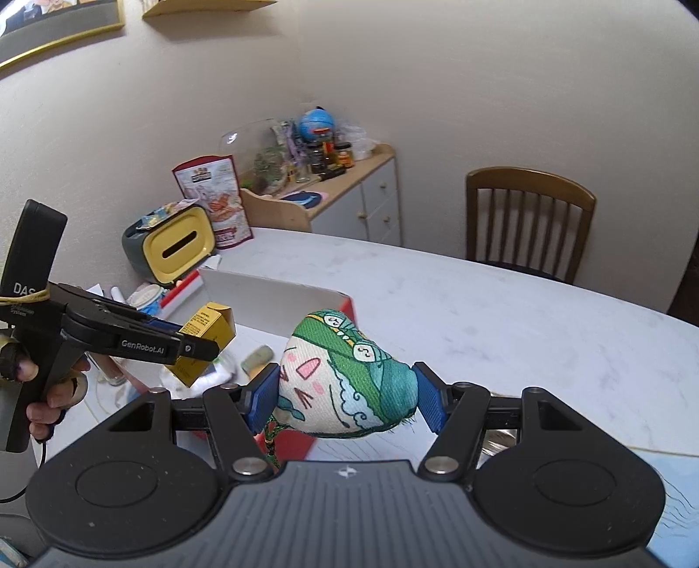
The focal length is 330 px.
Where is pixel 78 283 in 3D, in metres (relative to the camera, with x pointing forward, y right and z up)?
(0.586, -0.641, 0.022)

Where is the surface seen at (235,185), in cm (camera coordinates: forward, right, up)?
(69.3, -25.7, 24.6)

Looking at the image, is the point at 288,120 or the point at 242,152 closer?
the point at 242,152

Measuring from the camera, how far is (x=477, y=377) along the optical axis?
1.280ft

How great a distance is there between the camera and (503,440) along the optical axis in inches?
11.14

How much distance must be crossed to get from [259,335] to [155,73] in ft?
2.464

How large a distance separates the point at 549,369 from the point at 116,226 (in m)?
0.932

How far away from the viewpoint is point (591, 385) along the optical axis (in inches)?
13.22

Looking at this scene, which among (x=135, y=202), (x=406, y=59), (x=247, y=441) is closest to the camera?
(x=247, y=441)

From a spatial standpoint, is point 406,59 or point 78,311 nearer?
point 78,311

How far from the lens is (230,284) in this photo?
0.481 meters

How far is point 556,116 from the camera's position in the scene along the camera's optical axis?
2.585ft

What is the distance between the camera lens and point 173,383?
0.400 meters

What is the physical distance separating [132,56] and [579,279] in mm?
1658

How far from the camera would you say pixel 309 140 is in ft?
3.668

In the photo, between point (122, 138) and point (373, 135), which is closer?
point (122, 138)

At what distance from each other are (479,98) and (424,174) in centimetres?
37.3

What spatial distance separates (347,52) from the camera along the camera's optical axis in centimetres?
98.6

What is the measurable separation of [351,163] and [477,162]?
455mm

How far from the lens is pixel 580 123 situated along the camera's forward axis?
2.478 feet

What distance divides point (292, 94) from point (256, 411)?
128.2cm

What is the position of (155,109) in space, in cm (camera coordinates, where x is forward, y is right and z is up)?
(65.2, -50.3, 48.2)

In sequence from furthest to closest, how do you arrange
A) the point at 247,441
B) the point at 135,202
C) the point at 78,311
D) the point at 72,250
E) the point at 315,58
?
the point at 315,58
the point at 135,202
the point at 72,250
the point at 78,311
the point at 247,441
